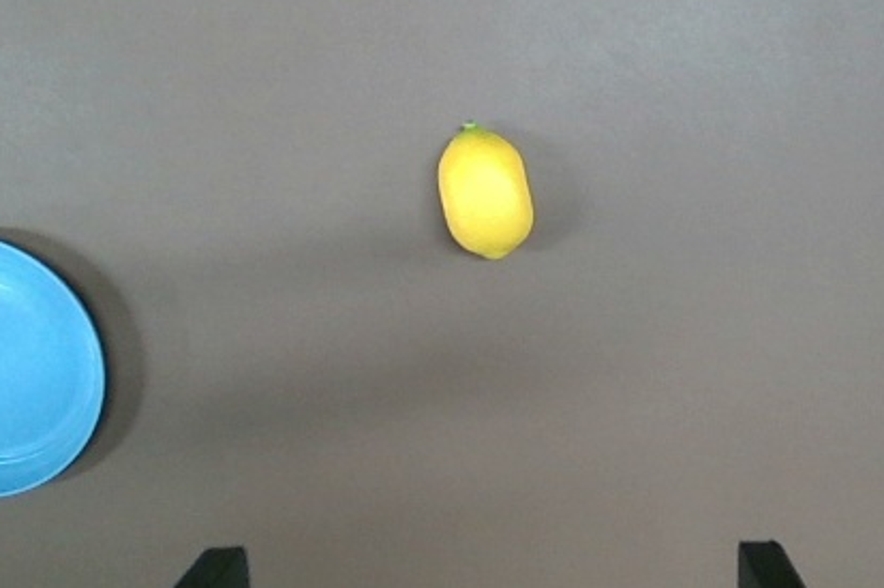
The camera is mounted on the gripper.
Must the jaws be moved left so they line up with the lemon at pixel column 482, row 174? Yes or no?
yes

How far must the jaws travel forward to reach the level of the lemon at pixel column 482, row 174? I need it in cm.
38.5 cm

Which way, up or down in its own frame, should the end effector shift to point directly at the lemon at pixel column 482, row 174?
up

